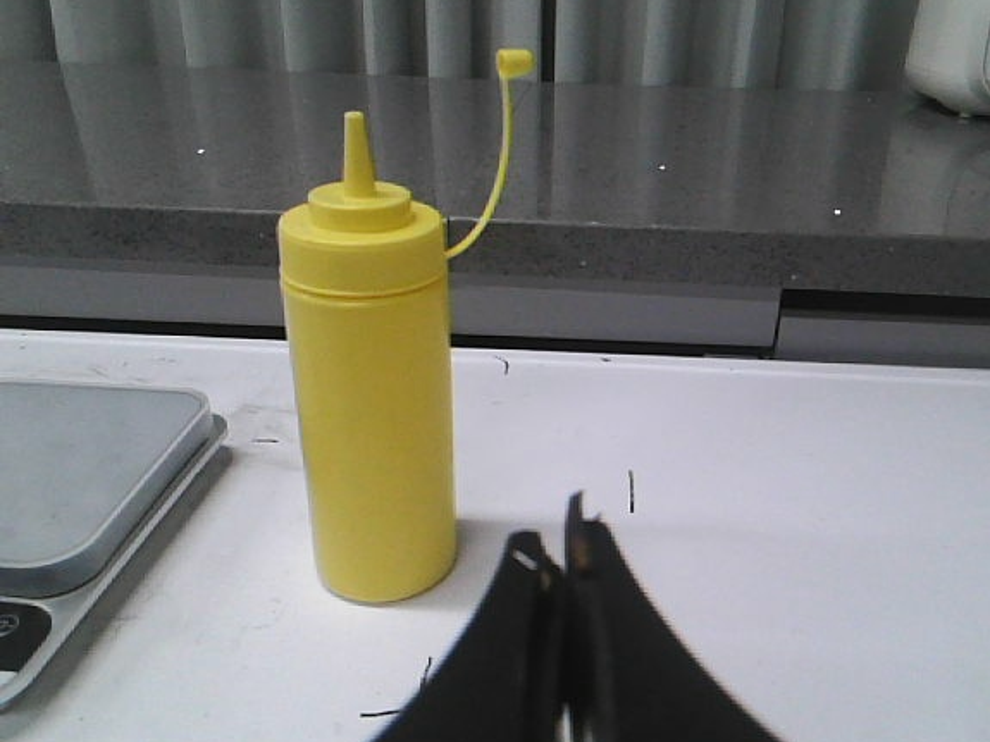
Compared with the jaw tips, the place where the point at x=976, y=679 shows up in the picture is lower.
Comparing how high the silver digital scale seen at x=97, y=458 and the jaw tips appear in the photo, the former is higher.
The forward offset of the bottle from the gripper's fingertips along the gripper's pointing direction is 20 cm.
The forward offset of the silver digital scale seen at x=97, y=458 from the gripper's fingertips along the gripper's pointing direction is 26 cm.
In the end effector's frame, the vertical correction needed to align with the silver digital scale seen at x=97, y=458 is 11 cm down.
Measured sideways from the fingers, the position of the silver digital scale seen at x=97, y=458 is 21 cm left.
